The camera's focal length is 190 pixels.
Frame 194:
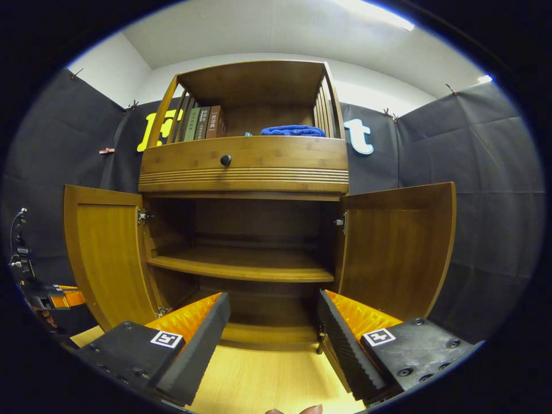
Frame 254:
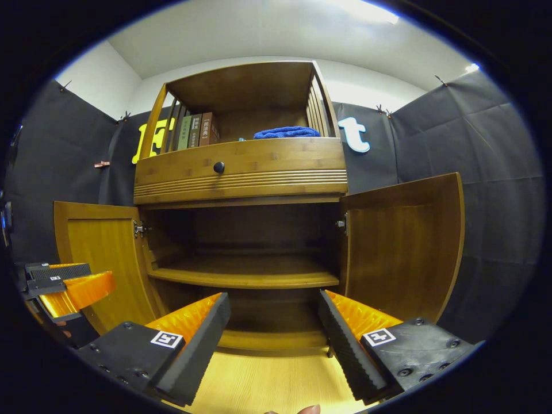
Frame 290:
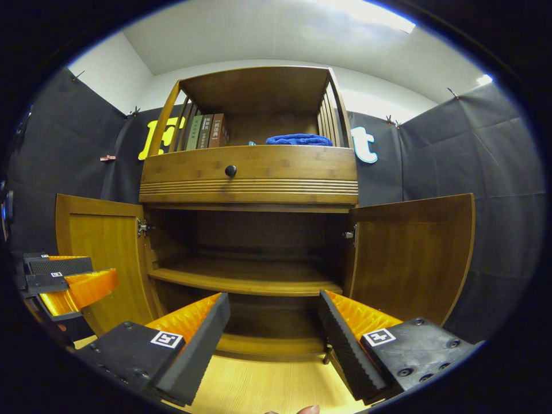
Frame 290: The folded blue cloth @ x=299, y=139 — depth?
48.6 cm.
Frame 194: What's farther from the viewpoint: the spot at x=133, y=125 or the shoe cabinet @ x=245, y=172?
The spot at x=133, y=125.
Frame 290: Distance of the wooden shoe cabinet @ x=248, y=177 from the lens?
38.7 cm.
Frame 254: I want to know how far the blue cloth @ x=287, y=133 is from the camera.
48.0 cm.
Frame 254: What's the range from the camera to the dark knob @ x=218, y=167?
37.4 cm.
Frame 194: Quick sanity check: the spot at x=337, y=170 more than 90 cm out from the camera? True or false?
False.
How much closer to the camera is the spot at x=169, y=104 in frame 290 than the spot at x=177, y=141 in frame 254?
15.9 cm.
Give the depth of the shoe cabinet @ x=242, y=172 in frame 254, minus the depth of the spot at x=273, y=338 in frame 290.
-8.2 cm.
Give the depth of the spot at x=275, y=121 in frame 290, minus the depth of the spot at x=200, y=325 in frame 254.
68.7 cm.
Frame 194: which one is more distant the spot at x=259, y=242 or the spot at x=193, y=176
The spot at x=259, y=242.
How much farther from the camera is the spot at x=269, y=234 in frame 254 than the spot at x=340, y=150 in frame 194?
35.5 cm.
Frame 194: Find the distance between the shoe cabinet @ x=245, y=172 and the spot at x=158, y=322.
34.9 cm.
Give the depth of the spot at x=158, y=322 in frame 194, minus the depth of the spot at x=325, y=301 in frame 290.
-4.5 cm.
